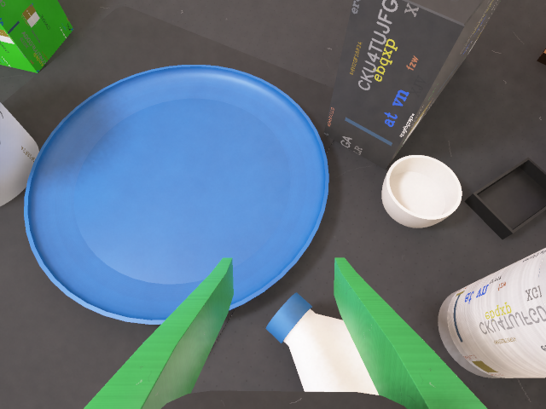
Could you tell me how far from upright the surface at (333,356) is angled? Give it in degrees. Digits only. 61
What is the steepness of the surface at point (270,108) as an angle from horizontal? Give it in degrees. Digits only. 18
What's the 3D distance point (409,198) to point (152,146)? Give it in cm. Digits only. 22.9
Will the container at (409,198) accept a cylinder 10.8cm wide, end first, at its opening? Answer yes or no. no
